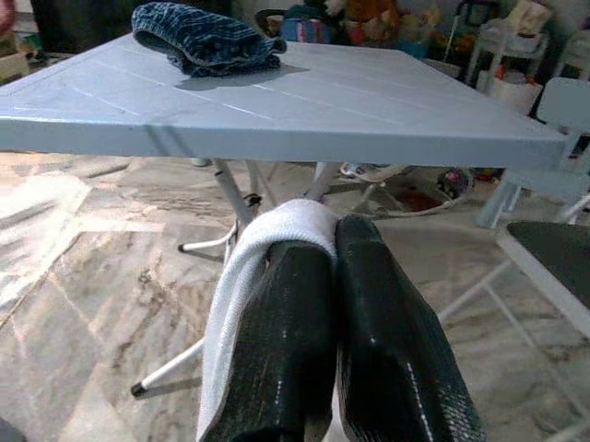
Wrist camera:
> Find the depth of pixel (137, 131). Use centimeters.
Around 45.2 cm
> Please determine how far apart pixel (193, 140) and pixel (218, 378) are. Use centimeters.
Around 40.9 cm
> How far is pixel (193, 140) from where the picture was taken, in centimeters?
Around 46.2 cm
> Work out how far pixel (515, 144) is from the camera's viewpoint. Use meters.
Around 0.498 m
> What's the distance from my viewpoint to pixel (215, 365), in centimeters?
Around 9.1 cm
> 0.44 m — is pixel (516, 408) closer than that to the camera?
Nope
